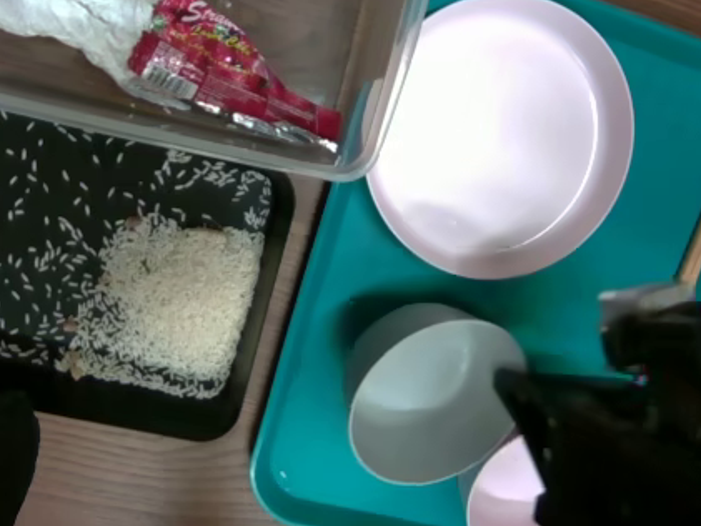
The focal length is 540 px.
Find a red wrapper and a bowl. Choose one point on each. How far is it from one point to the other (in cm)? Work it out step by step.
Red wrapper: pixel (198, 62), depth ~ 32.4 cm
Bowl: pixel (432, 421), depth ~ 37.8 cm
Gap across the image ~ 28.1 cm
Depth gap = 37.8 - 32.4 = 5.4 cm
Straight-line distance = sqrt(gap across the image**2 + depth gap**2) = sqrt(28.1**2 + 5.4**2) = 28.6 cm
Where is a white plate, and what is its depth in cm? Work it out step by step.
Position in the image: (498, 177)
Edges: (462, 274), (558, 5)
Apparent size = sqrt((558 - 462)**2 + (274 - 5)**2) = 286 px
Real size ~ 18.6 cm
Distance from the camera = focal length * real size / apparent size = 540 * 18.6 / 286 = 35.1 cm
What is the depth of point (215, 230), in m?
0.36
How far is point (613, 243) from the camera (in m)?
0.40
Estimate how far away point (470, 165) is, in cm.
37.2
